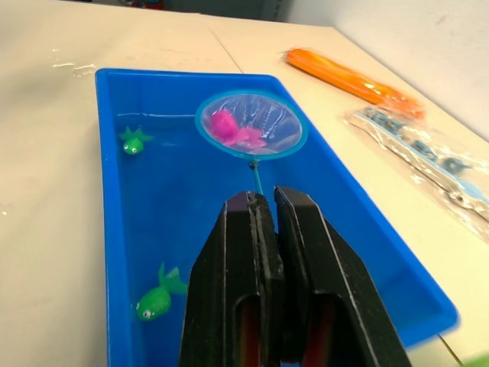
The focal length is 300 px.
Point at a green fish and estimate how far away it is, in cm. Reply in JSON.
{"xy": [155, 303], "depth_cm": 19.3}
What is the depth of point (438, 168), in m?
0.406
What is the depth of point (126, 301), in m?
0.146
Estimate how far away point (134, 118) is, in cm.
31.6
